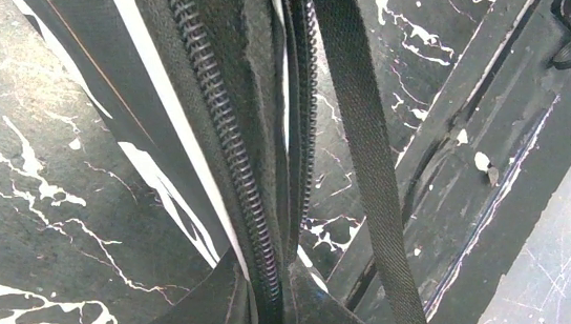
**Question:** depth from camera for the surface at (x=18, y=81)
**Answer:** 247 millimetres

**Question:** Let me know the depth of the surface at (x=82, y=302).
**Answer:** 272 millimetres

**Question:** Please report the distance between the lens and the surface at (x=337, y=207).
**Answer:** 329 millimetres

**Question:** Answer this for the image: the surface at (x=106, y=138) closer to the camera than the surface at (x=513, y=203)? Return a boolean.
**Answer:** True

**Question:** Guess how far the surface at (x=170, y=47) is from the lens.
**Answer:** 76 millimetres

**Question:** Is the surface at (x=221, y=57) less than 180 millimetres from the camera? Return a boolean.
**Answer:** True

**Question:** distance from the surface at (x=170, y=47) to the surface at (x=513, y=203)?
**Answer:** 385 millimetres

